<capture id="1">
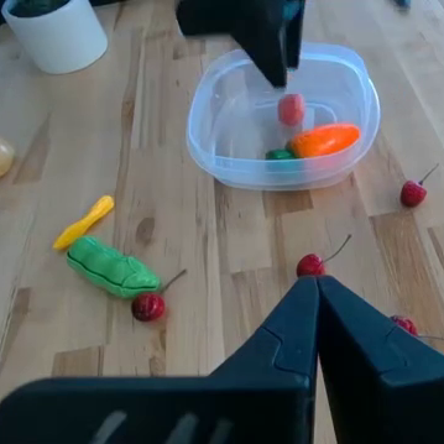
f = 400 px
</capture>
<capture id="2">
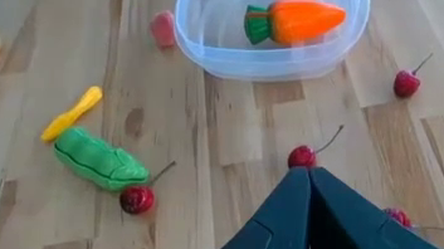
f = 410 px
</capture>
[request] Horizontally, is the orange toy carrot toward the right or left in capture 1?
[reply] right
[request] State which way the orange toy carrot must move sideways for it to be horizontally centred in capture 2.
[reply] left
